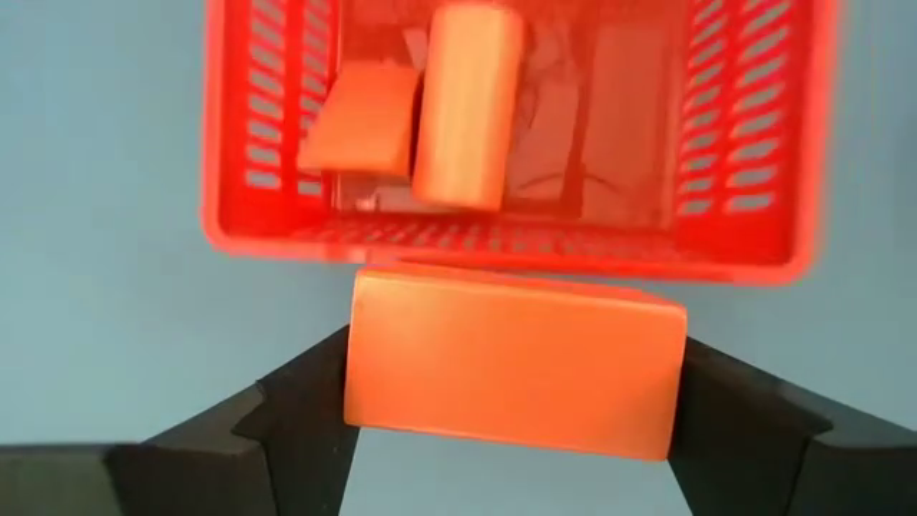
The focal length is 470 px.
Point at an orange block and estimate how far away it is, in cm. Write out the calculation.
Location: (505, 359)
Edge pixels: (350, 339), (679, 379)
Size in the image = √((679 − 350)² + (379 − 339)²) = 331 px
Real size ≈ 5.7 cm
Distance = focal length × real size / size in the image = 470 × 5.7 / 331 = 8.1 cm
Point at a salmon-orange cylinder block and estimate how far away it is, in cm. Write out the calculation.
Location: (479, 29)
Edge pixels: (423, 99), (514, 111)
Size in the image = √((514 − 423)² + (111 − 99)²) = 92 px
Real size ≈ 3.1 cm
Distance = focal length × real size / size in the image = 470 × 3.1 / 92 = 15.8 cm
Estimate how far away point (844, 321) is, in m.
0.18
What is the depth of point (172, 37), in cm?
18.9
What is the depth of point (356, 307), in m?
0.08
